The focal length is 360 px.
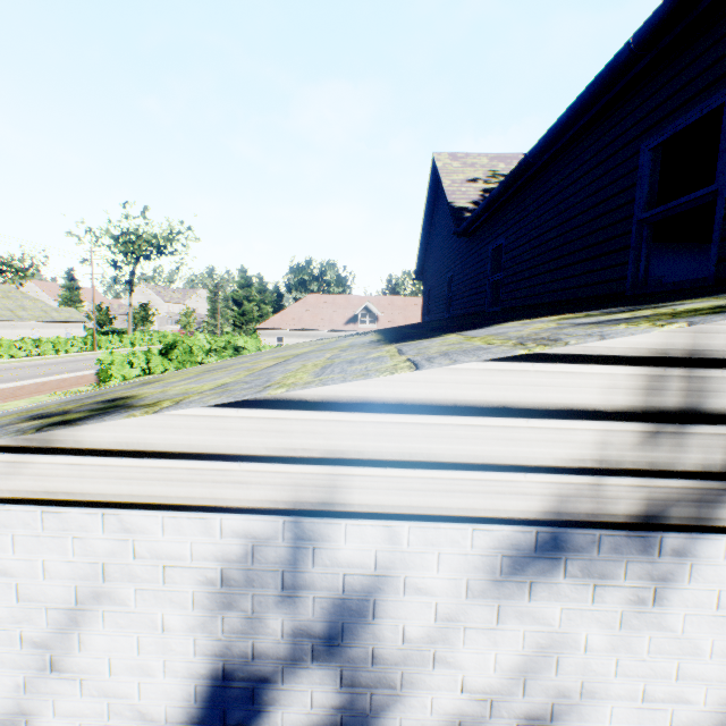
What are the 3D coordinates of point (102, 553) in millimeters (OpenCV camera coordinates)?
(-799, 583, 1114)

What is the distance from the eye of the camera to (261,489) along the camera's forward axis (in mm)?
1080

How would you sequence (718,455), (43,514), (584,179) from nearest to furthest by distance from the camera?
(718,455) → (43,514) → (584,179)

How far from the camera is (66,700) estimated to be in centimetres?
117

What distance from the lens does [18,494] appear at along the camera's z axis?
3.61 ft

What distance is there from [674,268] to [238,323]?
40.4 meters

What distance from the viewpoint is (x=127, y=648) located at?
1145mm

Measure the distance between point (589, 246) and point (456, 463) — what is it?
4910mm

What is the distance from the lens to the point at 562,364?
1.02m

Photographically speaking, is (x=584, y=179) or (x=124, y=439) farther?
(x=584, y=179)

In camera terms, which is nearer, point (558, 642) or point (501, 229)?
point (558, 642)

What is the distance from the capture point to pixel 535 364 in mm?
1023

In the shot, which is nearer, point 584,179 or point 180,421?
point 180,421

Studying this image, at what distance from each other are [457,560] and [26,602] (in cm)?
135

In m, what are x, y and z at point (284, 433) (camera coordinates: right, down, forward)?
(-0.23, 0.21, 1.06)

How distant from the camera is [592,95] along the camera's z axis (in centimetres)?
413

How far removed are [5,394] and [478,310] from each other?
21.2 meters

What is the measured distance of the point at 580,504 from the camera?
1.06 metres

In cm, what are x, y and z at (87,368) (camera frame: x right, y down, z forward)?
(-2228, 41, 2941)

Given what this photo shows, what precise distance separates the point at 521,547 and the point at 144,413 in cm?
118

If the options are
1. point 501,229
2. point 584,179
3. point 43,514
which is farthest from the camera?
point 501,229

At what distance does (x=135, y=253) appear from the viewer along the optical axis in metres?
56.9

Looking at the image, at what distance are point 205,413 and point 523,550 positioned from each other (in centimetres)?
102
